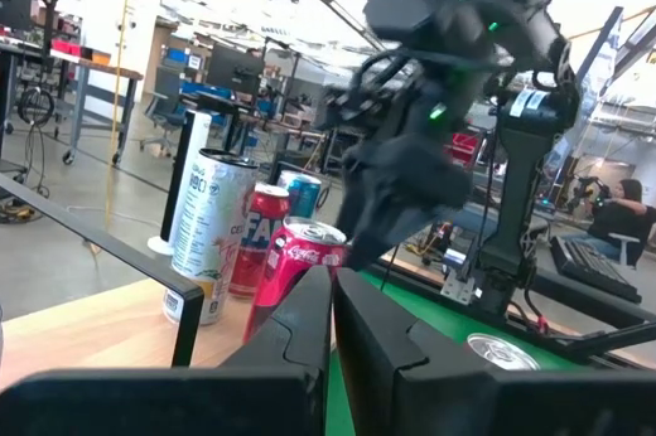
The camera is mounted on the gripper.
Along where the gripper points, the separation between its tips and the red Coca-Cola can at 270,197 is 307 millimeters.
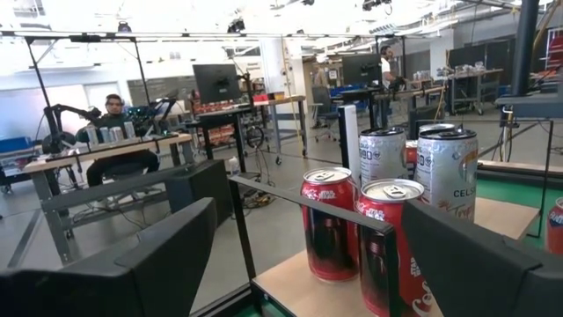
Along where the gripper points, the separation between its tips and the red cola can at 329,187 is 176 millimeters.
